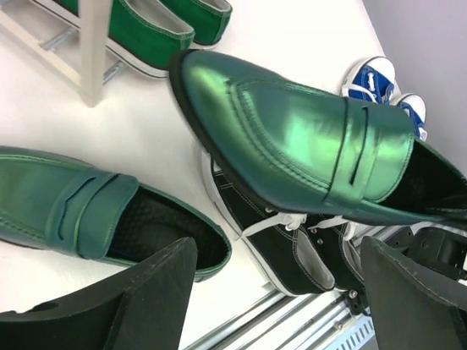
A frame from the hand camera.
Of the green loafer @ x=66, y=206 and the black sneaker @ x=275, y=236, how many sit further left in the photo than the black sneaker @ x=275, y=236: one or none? one
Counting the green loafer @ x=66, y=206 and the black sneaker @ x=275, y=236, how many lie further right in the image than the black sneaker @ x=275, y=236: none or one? none
